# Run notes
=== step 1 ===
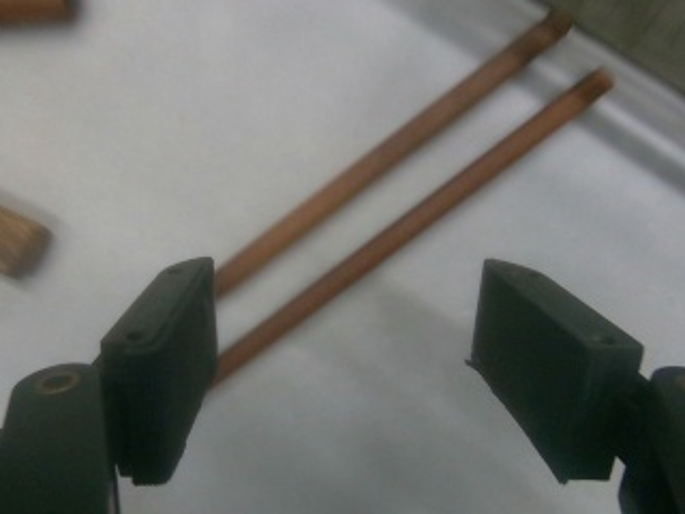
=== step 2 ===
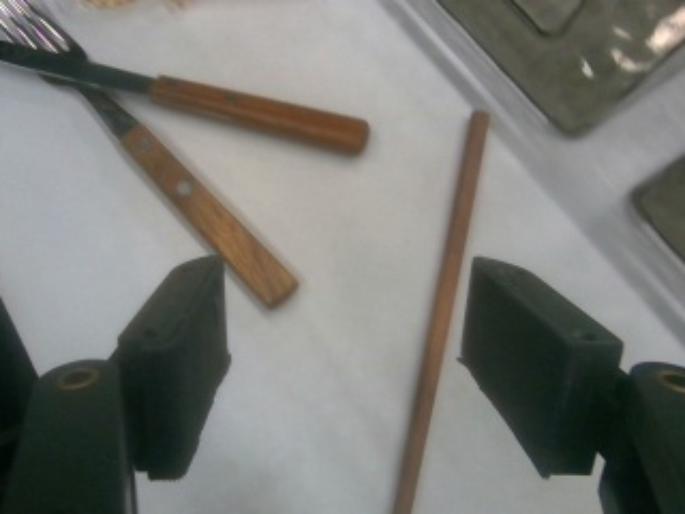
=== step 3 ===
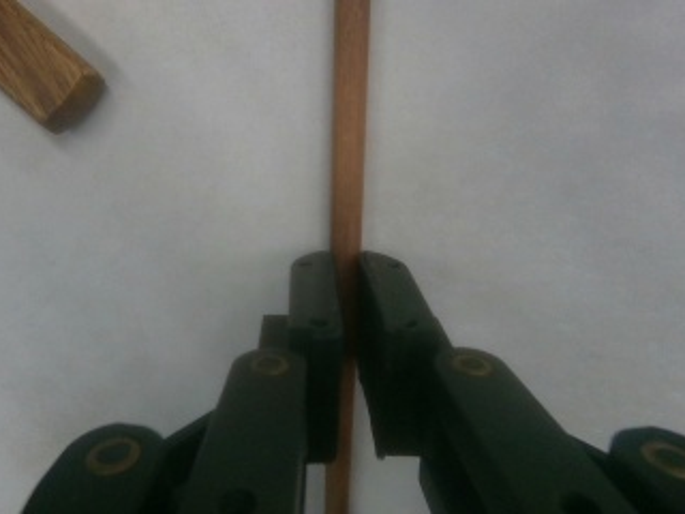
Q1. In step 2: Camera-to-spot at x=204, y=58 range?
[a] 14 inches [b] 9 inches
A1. b

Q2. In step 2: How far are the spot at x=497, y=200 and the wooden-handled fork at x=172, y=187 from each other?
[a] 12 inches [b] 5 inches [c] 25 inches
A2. b

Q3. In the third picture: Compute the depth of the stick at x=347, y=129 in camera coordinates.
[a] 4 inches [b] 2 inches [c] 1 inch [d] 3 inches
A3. a

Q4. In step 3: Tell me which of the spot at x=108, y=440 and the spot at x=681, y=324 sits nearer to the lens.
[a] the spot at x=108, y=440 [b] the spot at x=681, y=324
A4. a

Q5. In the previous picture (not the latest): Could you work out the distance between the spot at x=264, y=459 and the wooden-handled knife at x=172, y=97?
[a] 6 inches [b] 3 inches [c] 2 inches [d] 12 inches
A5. a

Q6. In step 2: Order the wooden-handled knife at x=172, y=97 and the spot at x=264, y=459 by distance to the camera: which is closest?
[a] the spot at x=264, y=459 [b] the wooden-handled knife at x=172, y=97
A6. a

